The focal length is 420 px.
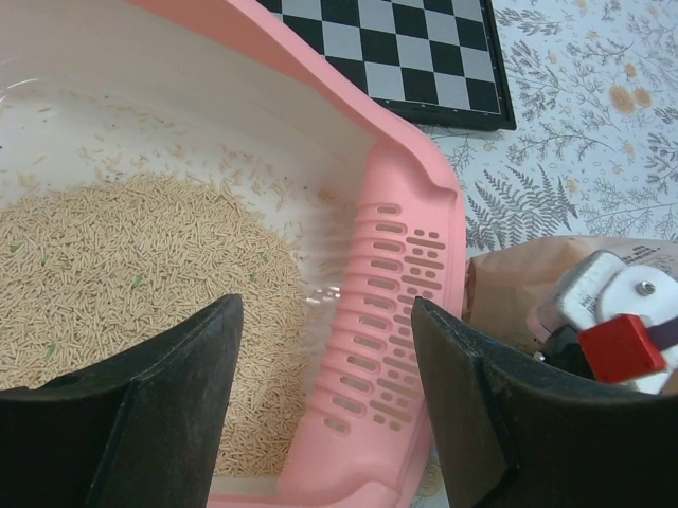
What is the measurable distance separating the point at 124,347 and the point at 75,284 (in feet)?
0.166

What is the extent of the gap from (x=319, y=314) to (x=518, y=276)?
0.151 metres

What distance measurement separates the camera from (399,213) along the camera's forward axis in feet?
0.860

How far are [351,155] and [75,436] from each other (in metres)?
0.263

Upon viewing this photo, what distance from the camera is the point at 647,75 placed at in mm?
532

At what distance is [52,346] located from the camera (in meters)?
0.249

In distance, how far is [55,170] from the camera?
10.95 inches

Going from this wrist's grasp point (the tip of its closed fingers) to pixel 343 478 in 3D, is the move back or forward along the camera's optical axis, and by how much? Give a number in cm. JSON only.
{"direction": "forward", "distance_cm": 5.8}

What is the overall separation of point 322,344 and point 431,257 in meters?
0.111

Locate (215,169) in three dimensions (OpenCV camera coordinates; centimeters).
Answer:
(-8.9, -6.8, 32.1)

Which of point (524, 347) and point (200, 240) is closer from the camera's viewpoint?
point (200, 240)

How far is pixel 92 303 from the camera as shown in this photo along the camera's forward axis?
10.21 inches

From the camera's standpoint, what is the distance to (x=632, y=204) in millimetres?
465

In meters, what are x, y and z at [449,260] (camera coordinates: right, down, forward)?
(0.075, 0.002, 0.263)

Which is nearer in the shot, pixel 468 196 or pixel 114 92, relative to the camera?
pixel 114 92

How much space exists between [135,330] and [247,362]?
0.077m

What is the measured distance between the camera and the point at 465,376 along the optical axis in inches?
3.70

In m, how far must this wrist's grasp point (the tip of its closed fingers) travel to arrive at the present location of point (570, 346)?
0.091

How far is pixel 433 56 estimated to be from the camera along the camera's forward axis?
0.396 meters

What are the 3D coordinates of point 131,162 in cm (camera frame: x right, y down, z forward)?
(-14.3, -6.9, 29.8)

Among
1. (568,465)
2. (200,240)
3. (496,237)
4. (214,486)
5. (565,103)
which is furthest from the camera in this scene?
(565,103)

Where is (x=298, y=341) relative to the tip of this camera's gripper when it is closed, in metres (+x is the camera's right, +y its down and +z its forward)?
(-0.023, 0.045, 0.162)

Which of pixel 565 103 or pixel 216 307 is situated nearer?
pixel 216 307

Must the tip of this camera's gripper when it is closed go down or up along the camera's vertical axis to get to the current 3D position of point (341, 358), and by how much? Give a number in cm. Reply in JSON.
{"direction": "down", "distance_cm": 3.9}

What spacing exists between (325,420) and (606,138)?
0.471 m

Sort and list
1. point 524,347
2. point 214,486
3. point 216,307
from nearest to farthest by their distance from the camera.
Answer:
point 216,307
point 214,486
point 524,347

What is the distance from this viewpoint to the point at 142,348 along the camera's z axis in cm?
9.6
